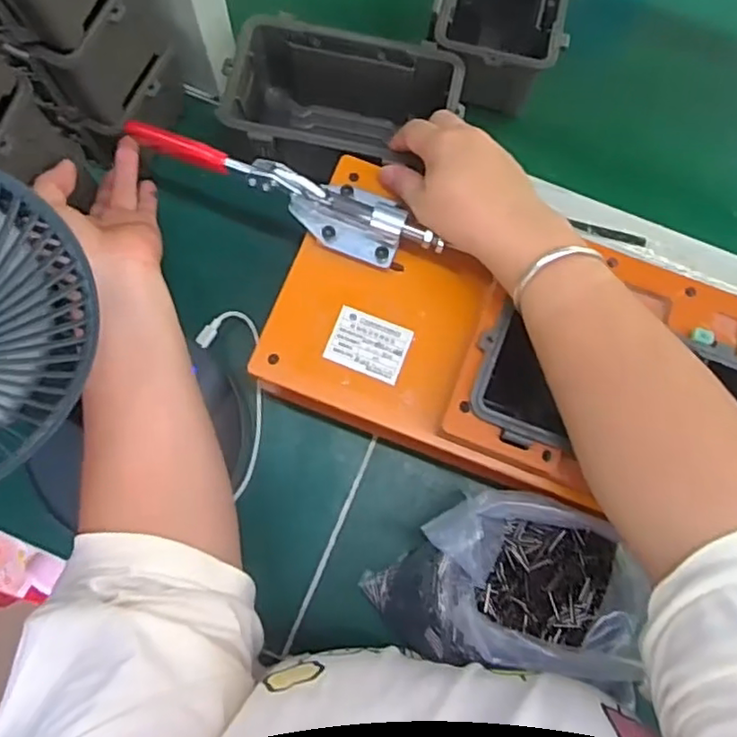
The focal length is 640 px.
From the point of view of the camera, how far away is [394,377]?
44.0cm

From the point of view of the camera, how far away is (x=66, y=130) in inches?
18.77

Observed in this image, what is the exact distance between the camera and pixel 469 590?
1.365 ft

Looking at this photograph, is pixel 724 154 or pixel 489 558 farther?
pixel 724 154

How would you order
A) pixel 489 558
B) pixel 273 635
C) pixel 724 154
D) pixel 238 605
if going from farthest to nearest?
pixel 724 154
pixel 273 635
pixel 489 558
pixel 238 605

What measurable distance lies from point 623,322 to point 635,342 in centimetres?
1.2

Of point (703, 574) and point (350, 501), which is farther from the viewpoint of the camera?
point (350, 501)

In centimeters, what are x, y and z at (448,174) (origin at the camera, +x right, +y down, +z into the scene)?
(5.1, -12.2, 40.1)

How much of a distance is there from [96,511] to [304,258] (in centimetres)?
21.4

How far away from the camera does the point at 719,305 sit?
429 mm

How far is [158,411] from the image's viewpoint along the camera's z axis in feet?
1.308

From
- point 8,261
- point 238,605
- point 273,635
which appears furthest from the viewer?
point 273,635

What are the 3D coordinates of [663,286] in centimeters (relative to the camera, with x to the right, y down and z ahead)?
(20.0, -5.6, 43.1)

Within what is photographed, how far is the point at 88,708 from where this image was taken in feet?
0.934

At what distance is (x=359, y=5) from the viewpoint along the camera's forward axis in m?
0.973

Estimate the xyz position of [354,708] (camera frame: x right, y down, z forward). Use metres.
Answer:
(-0.007, 0.168, 0.314)

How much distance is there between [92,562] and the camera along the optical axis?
0.366m

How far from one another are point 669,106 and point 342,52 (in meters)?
1.154

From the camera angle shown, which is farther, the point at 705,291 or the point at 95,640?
the point at 705,291

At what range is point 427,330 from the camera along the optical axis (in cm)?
45.1

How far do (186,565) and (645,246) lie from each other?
1.477ft

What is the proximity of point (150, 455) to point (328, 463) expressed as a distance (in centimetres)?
15.3

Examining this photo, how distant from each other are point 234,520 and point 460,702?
0.177m
